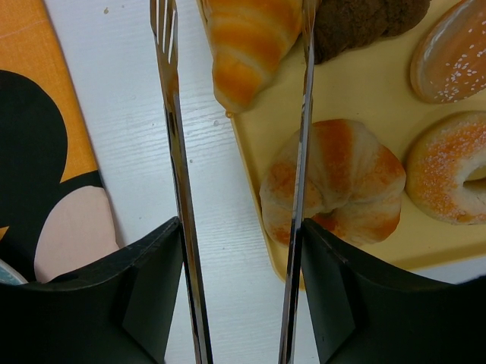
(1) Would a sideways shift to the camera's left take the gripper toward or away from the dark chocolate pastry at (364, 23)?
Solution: away from
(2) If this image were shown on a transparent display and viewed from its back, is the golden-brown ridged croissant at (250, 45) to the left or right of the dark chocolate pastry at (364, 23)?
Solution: right
